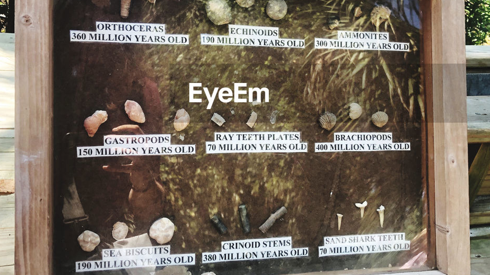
What is the distance between the camera and the white label near (135, 262) (millimeters)?
501 millimetres
Work out how far the fossil display board near (235, 126) is from the camera's viewpoint. In millimeters, please.
538 millimetres
Measure the straight-line distance from the white label near (135, 262) to the fossil display board near (235, 126). In millimeters, please.
177 millimetres
What's the real length of the white label near (135, 262), longest dimension (millimeters)?
124 millimetres
